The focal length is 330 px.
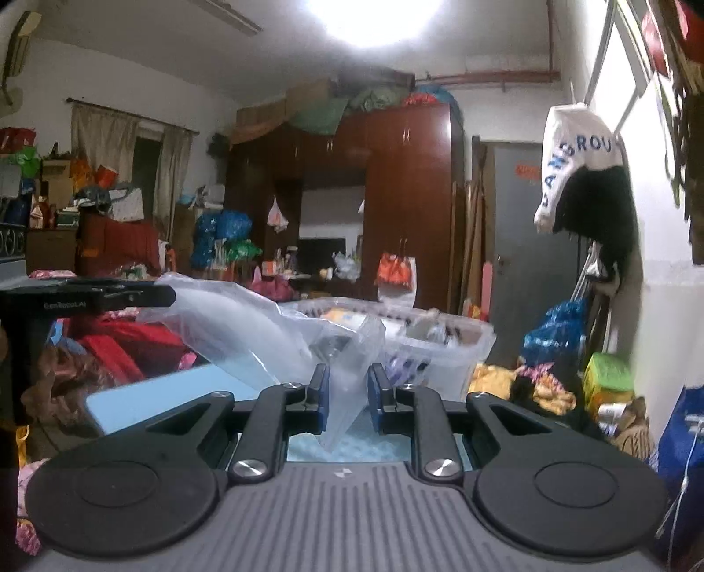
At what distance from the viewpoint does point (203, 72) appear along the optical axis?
9.927 feet

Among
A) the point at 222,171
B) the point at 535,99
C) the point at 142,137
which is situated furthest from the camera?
the point at 222,171

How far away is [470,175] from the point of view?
273.0 centimetres

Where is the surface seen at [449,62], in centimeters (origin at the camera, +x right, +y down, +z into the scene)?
(101.1, -232.2, 258.4)

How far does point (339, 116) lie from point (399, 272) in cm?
156.6

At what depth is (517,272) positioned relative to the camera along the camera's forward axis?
2.419 meters

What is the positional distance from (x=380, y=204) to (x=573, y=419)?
7.334 ft

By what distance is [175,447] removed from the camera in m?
0.057

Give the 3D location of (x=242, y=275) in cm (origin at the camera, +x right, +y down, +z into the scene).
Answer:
(-106.8, -17.8, 317.6)

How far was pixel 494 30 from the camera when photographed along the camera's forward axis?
6.428 ft

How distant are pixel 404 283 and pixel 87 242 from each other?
2837 mm

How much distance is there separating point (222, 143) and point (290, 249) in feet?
5.855

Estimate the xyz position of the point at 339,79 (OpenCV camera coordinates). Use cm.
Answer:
(-9.0, -215.7, 280.5)

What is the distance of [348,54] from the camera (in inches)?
109.00

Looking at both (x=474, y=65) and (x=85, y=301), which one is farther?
(x=474, y=65)

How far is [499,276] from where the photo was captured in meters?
2.490

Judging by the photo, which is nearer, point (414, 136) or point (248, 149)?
point (414, 136)

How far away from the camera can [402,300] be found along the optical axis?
2.559 m

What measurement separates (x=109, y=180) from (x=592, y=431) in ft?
12.516

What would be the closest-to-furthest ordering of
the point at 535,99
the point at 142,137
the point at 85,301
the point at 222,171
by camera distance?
the point at 85,301 < the point at 535,99 < the point at 142,137 < the point at 222,171

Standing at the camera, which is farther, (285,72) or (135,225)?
(285,72)

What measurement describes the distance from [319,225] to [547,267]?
235.2cm

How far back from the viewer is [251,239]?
3.361 m
